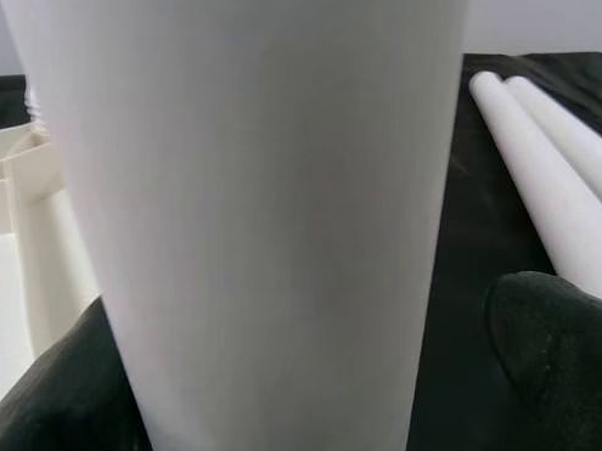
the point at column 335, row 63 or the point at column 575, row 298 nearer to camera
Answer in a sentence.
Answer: Of the point at column 335, row 63 and the point at column 575, row 298, the lower depth value goes to the point at column 335, row 63.
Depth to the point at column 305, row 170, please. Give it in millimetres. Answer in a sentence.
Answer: The point at column 305, row 170 appears at a camera distance of 47 mm.
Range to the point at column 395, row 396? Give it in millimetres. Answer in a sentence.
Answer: The depth of the point at column 395, row 396 is 67 mm.
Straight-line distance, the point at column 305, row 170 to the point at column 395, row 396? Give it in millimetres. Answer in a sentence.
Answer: distance from the point at column 305, row 170 to the point at column 395, row 396 is roughly 37 mm
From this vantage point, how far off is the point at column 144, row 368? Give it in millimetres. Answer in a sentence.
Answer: The picture puts the point at column 144, row 368 at a depth of 58 mm.
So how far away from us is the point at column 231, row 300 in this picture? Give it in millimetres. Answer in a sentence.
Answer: The point at column 231, row 300 sits 52 mm from the camera.
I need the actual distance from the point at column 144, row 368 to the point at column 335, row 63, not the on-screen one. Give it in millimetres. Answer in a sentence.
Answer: The point at column 144, row 368 and the point at column 335, row 63 are 41 mm apart.
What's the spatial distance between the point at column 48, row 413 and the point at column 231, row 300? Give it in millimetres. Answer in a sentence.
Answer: From the point at column 48, row 413 to the point at column 231, row 300 it is 27 mm.
